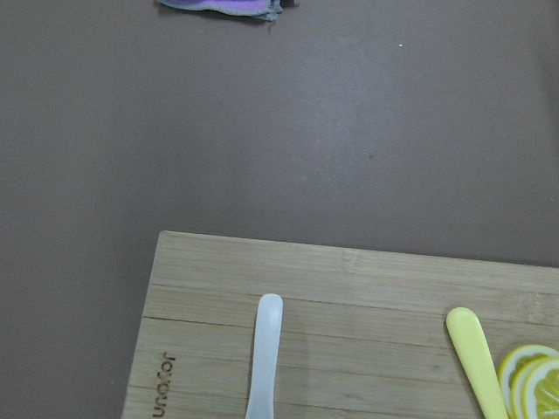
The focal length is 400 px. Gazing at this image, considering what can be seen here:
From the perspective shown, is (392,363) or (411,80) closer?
(392,363)

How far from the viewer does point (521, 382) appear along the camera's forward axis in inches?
10.25

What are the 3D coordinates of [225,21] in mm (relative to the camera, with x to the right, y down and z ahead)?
(-53, -181, 390)

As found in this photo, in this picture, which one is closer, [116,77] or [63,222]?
[63,222]

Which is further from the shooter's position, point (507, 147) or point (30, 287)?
point (507, 147)

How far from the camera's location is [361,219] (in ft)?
1.071

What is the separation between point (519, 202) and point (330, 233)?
0.524ft

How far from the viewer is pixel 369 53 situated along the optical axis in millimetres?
380

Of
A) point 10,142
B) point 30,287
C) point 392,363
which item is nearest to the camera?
point 392,363

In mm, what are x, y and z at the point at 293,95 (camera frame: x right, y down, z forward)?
(11, -102, 364)

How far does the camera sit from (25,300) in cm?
30.1

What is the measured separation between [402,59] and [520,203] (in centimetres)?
16.6

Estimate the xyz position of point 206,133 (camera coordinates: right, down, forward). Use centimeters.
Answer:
(-6.4, -6.4, 35.0)

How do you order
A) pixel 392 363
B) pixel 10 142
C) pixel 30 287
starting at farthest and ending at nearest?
pixel 10 142, pixel 30 287, pixel 392 363

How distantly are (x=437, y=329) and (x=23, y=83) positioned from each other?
40.3cm

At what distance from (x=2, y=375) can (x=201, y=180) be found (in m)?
0.200

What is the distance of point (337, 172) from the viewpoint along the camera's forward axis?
1.115 feet

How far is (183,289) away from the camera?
0.951 feet

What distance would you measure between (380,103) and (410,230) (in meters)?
0.120

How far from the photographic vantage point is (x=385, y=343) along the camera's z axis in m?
0.280

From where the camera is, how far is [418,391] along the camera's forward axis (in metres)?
0.270

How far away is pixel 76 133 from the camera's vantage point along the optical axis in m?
0.347

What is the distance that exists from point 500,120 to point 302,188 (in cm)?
19.0
